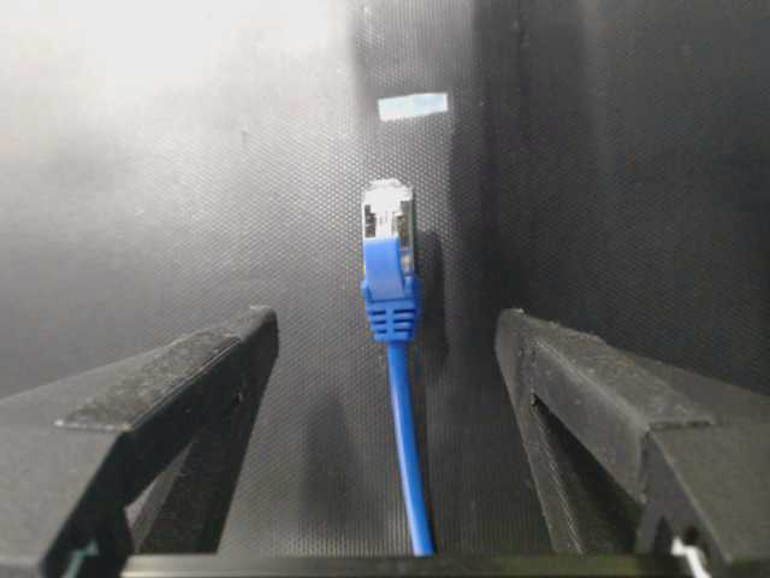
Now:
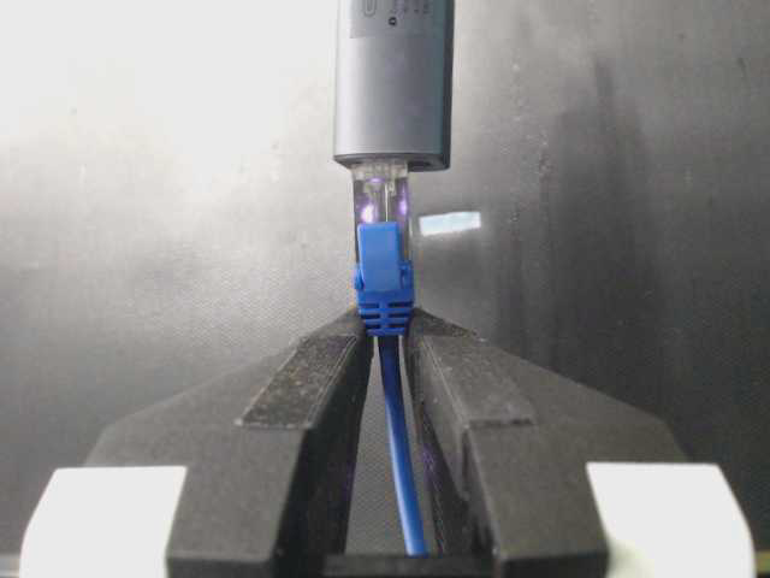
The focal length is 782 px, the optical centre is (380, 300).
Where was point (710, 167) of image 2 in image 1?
[714, 40]
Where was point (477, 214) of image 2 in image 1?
[444, 96]
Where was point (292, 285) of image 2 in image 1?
[232, 180]
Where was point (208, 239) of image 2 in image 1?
[133, 126]
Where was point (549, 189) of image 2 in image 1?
[528, 66]
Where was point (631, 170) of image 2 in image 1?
[623, 43]
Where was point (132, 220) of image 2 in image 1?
[45, 105]
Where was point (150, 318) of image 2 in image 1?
[68, 218]
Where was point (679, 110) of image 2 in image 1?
out of view
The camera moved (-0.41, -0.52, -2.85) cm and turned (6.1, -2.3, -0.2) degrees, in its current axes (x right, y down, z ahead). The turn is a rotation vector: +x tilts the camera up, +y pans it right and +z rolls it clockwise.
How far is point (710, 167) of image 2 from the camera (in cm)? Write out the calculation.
Same point in image 1: (714, 40)
Lens distortion: small
Corrected for the turn = (714, 40) rotated by (-6.1, 2.3, 0.2) degrees = (742, 127)
Shift in y = 127 - 167 = -40 px
Pixels from centre = 127 - 300 = -173 px
Depth = (focal length * move down - pixels from centre * move ahead) / shift = (782 * (-0.52) - (-173) * (-2.85)) / (-40) = (-406.64 - 493.05) / (-40) = -899.69 / (-40) = 22.5 cm
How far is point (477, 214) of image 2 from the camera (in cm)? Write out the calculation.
Same point in image 1: (444, 96)
Lens distortion: small
Corrected for the turn = (444, 96) rotated by (-6.1, 2.3, 0.2) degrees = (475, 182)
Shift in y = 182 - 214 = -32 px
Pixels from centre = 182 - 300 = -118 px
Depth = (focal length * move down - pixels from centre * move ahead) / shift = (782 * (-0.52) - (-118) * (-2.85)) / (-32) = (-406.64 - 336.3) / (-32) = -742.94 / (-32) = 23.2 cm
